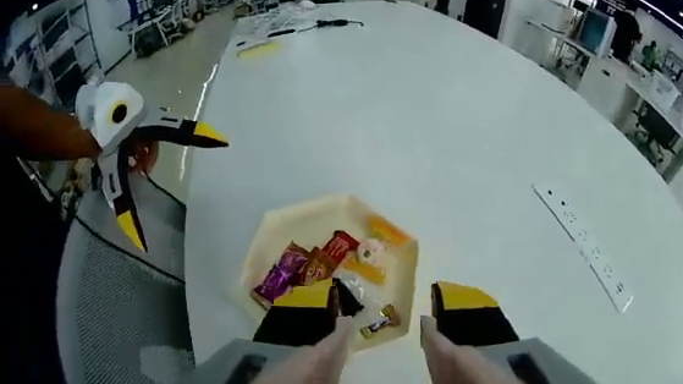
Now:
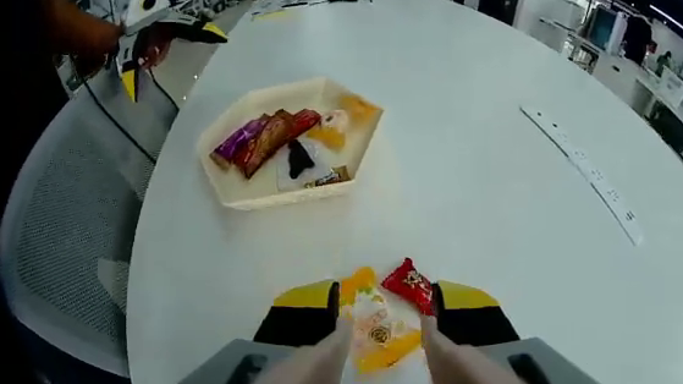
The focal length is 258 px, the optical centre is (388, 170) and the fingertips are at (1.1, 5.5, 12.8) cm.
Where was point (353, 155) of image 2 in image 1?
[398, 293]
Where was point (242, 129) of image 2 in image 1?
[278, 267]
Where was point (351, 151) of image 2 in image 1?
[394, 285]
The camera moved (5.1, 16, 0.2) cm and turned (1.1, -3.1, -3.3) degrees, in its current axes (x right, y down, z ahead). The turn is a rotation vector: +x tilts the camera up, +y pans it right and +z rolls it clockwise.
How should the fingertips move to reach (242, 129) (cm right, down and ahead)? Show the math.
Match in image 1: (278, 267)
Lens distortion: too large to triangulate
Depth: about 26.5 cm
Right of the camera: about -17.0 cm
Down from the camera: about -4.9 cm
Offset = (right, down, depth) - fingertips = (-17.0, -4.9, 26.5) - (1.1, 5.5, 12.8) = (-18.1, -10.4, 13.7) cm
Would closing now pinch that exact spot? no
